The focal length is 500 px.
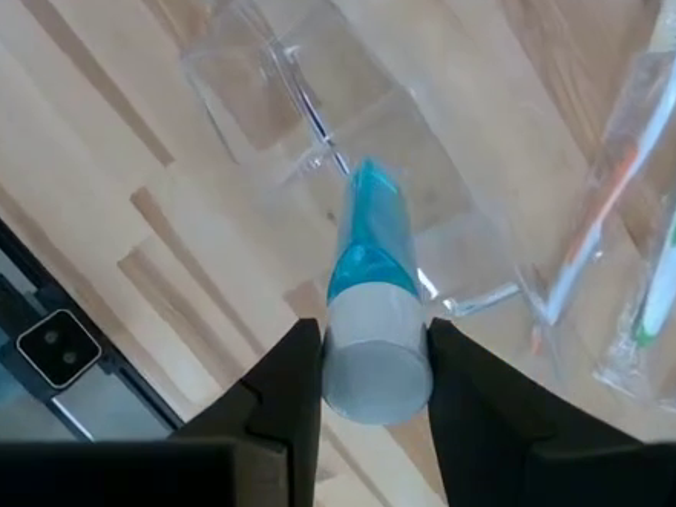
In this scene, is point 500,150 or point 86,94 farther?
point 86,94

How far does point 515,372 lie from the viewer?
0.079 m

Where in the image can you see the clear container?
(311, 124)

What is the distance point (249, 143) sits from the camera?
0.857ft

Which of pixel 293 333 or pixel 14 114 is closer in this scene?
pixel 293 333

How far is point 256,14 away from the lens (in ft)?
0.763

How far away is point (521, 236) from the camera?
24.8 cm

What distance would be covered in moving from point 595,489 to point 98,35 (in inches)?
11.43

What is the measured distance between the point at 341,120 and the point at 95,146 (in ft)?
0.484

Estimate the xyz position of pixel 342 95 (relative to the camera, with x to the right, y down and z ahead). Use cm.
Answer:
(0.2, -7.6, 23.9)

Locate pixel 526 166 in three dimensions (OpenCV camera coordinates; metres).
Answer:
(0.087, -0.041, 0.233)

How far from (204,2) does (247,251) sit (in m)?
0.132

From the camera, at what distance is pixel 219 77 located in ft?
0.820

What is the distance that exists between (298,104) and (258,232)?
76 mm

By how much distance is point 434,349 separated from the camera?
91mm

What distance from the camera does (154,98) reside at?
264 millimetres

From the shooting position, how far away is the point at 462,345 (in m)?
0.091
